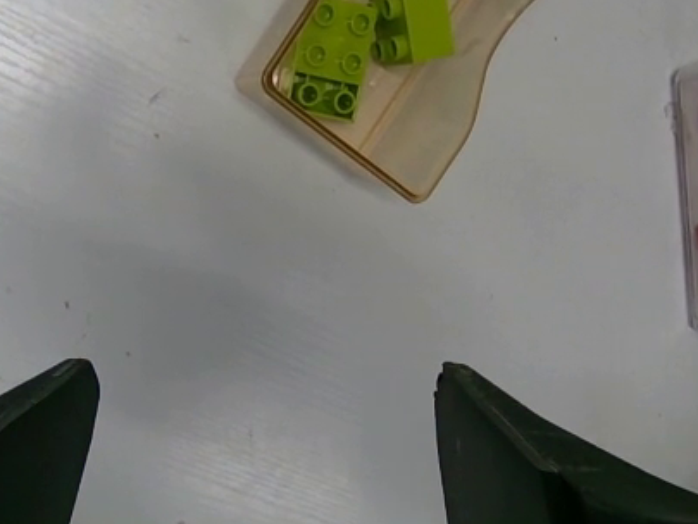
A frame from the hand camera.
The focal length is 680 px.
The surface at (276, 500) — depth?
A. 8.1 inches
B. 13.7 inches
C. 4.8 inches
B. 13.7 inches
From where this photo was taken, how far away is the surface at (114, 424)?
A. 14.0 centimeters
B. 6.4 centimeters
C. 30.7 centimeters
C. 30.7 centimeters
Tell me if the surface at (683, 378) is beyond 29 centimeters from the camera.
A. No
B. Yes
B. Yes
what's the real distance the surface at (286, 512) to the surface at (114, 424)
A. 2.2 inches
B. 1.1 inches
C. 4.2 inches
C. 4.2 inches
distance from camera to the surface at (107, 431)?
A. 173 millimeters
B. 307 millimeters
B. 307 millimeters
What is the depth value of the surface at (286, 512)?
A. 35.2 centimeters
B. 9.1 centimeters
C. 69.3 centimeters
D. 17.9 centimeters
A. 35.2 centimeters
